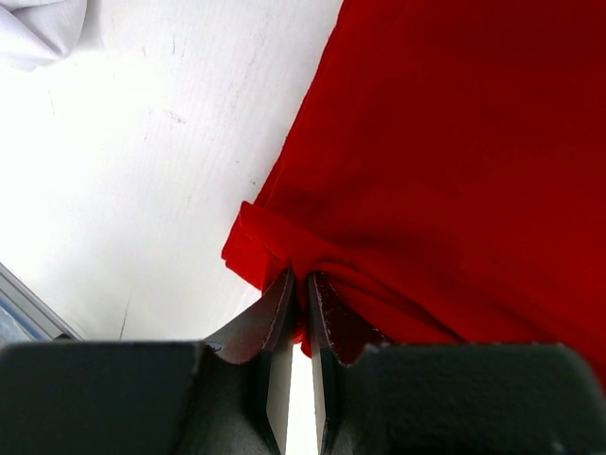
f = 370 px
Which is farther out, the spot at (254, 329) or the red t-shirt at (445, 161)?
the red t-shirt at (445, 161)
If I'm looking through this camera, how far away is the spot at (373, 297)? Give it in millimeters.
157 mm
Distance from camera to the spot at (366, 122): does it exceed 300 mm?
no
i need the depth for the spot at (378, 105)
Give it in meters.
0.136 m
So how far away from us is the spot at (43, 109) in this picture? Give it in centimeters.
23.8 cm
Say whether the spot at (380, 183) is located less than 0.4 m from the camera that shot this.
yes
